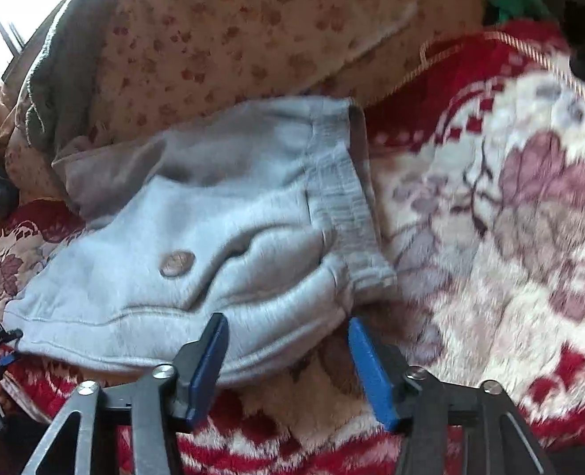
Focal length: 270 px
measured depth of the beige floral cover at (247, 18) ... 0.366 metres
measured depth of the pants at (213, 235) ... 0.200 metres
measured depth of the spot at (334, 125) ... 0.285 metres
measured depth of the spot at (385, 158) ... 0.321 metres
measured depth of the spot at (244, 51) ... 0.391 metres
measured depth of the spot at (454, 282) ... 0.183 metres
